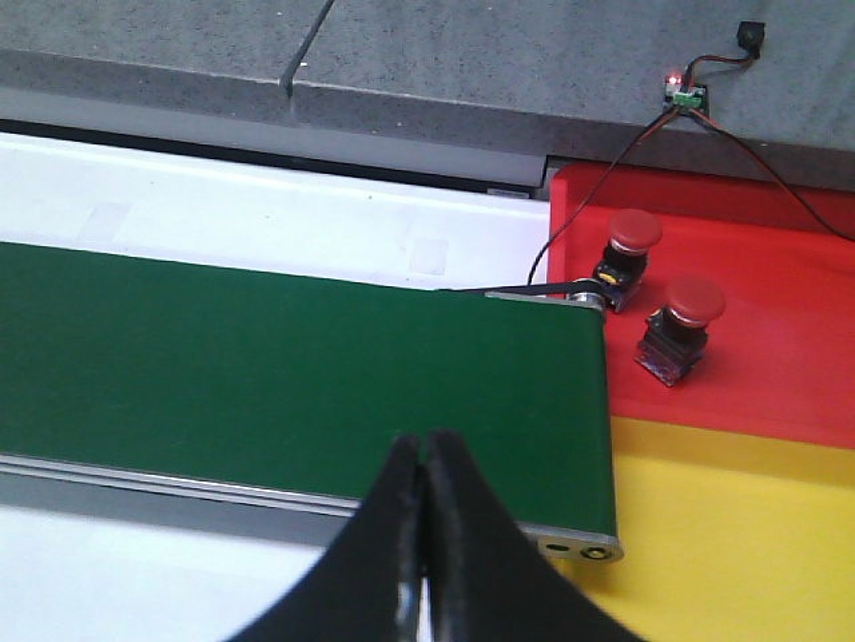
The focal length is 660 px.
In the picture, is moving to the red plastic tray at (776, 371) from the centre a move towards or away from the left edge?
away from
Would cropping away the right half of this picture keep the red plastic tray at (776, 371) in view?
no
